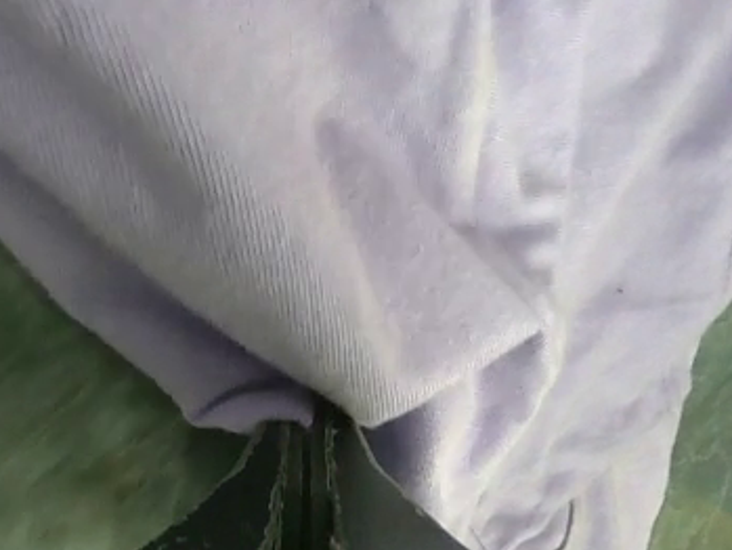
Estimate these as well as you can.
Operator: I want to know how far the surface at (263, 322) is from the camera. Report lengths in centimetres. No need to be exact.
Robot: 13 centimetres
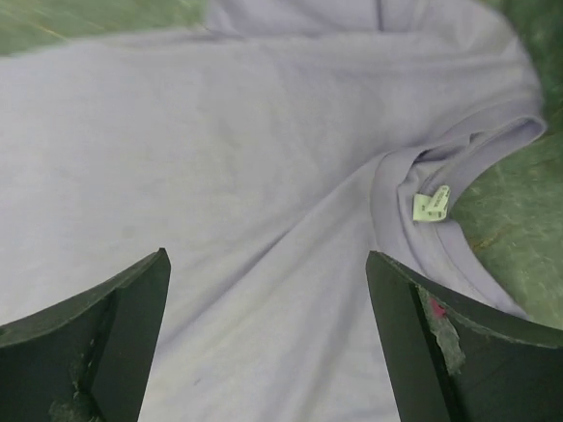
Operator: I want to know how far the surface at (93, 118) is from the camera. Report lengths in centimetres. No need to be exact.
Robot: 36 centimetres
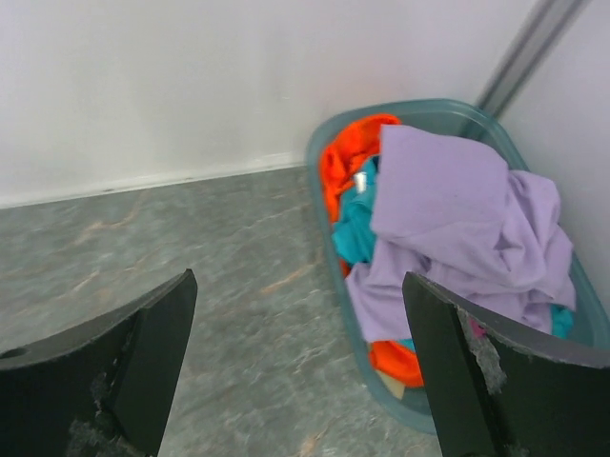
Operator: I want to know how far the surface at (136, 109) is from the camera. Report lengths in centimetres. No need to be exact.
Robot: 39 centimetres
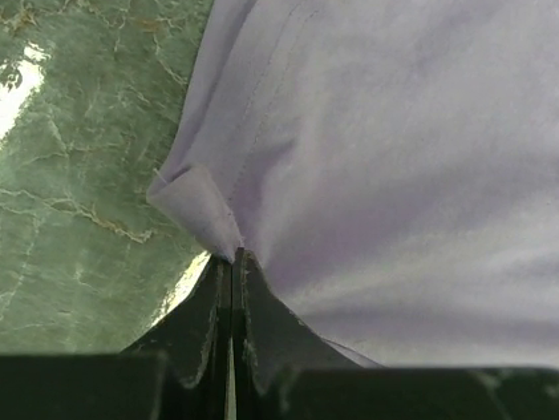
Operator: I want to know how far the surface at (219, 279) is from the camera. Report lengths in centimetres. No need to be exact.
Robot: 12 centimetres
